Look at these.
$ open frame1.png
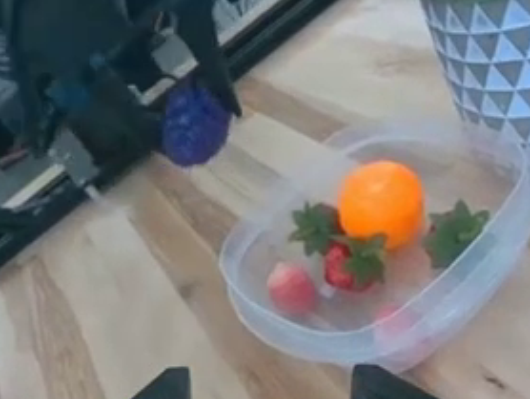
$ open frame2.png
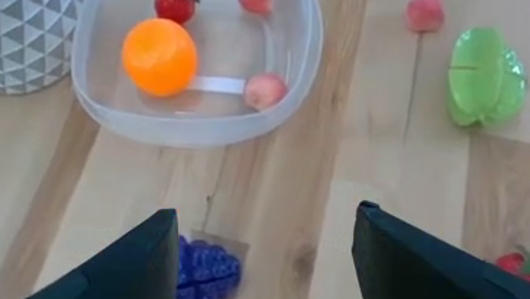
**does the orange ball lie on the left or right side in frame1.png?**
Right

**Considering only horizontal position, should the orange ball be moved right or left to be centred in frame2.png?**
Right

